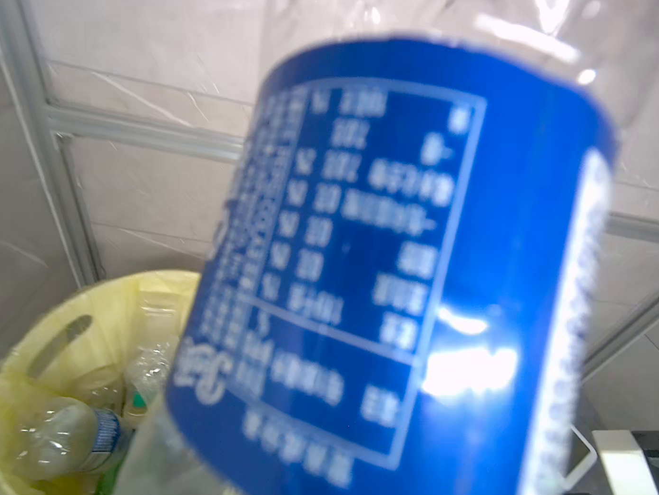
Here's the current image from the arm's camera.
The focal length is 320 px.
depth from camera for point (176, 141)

Approx. 47.8cm

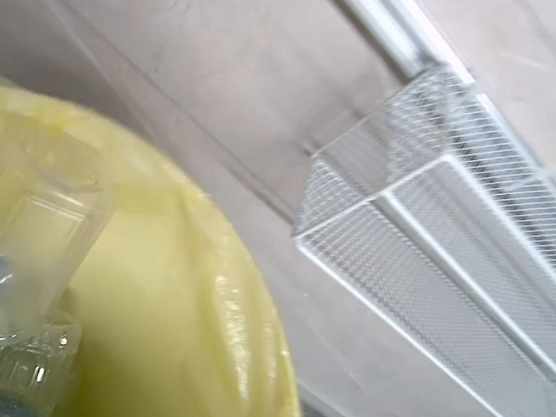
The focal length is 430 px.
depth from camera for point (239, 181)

Approx. 45.6cm

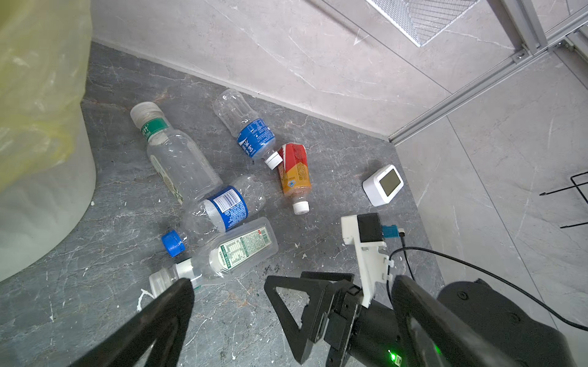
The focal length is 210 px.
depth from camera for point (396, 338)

Approx. 18.9cm

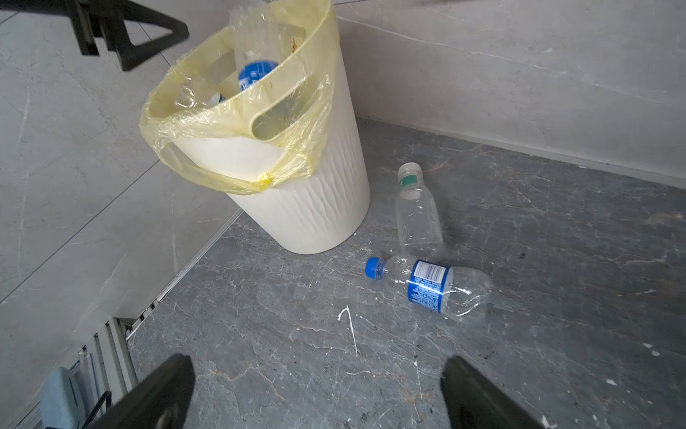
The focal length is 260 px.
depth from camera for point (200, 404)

Approx. 38.0cm

